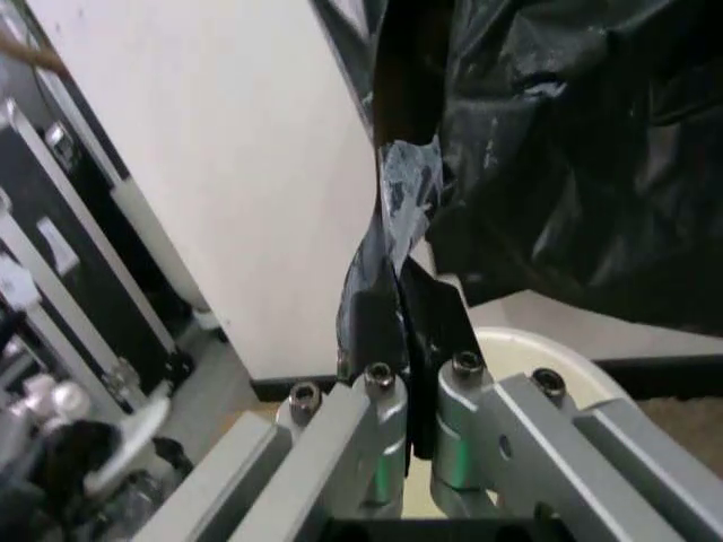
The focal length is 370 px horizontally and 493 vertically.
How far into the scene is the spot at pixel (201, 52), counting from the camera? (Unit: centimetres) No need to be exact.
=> 53cm
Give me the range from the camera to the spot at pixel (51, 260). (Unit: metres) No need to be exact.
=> 0.99m
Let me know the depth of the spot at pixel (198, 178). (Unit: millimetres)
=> 659mm
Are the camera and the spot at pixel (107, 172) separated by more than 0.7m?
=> yes
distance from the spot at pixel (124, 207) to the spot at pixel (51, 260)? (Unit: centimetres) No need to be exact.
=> 22cm
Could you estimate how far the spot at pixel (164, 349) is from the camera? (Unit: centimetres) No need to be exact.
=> 121cm
